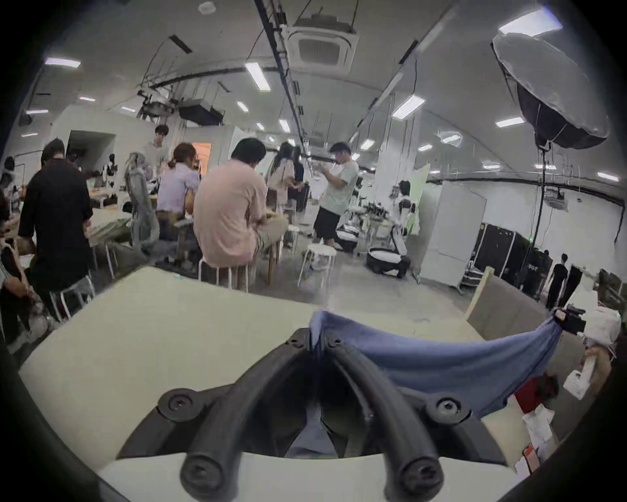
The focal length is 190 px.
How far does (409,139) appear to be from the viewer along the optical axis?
459.4 centimetres

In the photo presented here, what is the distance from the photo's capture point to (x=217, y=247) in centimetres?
98.8

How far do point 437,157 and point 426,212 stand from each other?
4476mm

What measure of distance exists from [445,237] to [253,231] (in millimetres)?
2956

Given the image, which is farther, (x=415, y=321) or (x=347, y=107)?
(x=347, y=107)

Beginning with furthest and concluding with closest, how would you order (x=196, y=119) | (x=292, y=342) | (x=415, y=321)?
(x=196, y=119), (x=415, y=321), (x=292, y=342)

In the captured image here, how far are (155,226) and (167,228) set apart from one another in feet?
0.548

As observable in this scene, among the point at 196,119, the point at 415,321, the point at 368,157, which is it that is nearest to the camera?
the point at 415,321

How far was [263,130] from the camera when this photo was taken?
597.6 centimetres

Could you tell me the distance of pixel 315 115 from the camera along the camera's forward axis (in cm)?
582.9

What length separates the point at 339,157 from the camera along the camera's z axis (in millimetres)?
1952

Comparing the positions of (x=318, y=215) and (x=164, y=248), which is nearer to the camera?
(x=164, y=248)

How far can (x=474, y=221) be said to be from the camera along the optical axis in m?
2.392

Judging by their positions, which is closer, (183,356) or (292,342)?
(292,342)

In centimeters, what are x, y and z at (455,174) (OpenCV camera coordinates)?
(563.6, -307.0, 558.2)

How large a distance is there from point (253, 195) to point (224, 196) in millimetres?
171

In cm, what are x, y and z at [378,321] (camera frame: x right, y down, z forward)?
(30.3, 33.0, 80.3)

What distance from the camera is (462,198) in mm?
2350

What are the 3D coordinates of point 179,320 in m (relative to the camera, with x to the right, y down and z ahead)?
(-0.474, 0.245, 0.518)

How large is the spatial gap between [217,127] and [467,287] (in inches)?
331.90

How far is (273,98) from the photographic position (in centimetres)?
473.9

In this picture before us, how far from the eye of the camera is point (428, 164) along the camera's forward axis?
9.368 ft

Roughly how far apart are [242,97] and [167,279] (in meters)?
6.873
